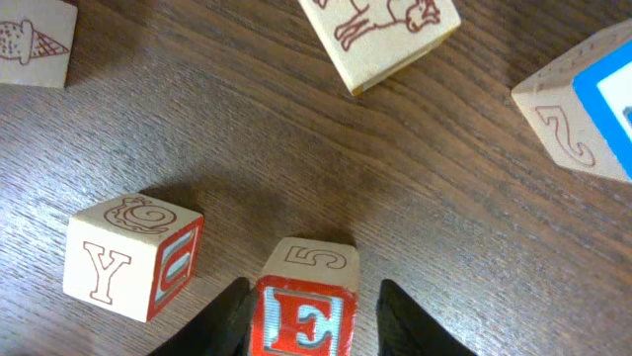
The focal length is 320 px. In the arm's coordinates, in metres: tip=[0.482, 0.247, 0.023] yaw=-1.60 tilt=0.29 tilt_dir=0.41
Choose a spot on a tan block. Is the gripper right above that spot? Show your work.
Tan block: pixel (38, 21)
Where the gripper would land: (312, 294)
Error right in the picture ~ -0.091 m
Error up in the picture ~ 0.082 m
Picture right, in the arm's axes = (cos(yaw), sin(yaw)) = (cos(-1.60), sin(-1.60)) = (-0.029, -1.000)
Picture up, in the arm's axes = (-sin(yaw), cos(yaw)) = (1.000, -0.029)
Move = error right * picture right + error up * picture up = -0.091 * (-0.029, -1.000) + 0.082 * (1.000, -0.029) = (0.085, 0.089) m
Goal = tip + move = (0.482, 0.247) + (0.085, 0.089) = (0.567, 0.336) m
Length of the move = sqrt(0.085**2 + 0.089**2) = 0.123 m
Lined up (within 0.02 m)? 0.123 >= 0.02, so no
